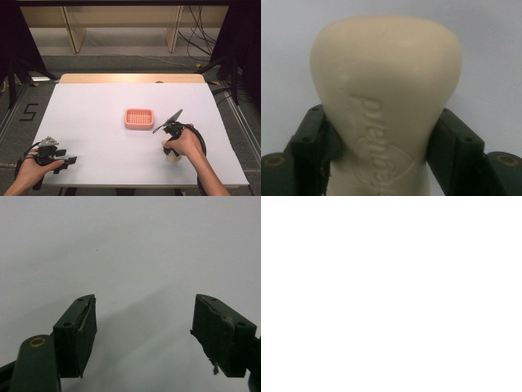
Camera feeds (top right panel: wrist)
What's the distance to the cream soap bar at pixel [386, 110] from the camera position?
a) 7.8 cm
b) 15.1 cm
a
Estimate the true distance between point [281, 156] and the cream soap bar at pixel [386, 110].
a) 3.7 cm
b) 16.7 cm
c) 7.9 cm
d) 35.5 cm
a
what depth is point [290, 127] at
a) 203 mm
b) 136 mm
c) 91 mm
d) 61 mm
b
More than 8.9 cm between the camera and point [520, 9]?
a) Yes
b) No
a
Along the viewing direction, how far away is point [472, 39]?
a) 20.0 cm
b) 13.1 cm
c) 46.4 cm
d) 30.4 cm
b
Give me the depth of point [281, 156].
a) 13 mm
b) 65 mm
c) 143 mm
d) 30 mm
b
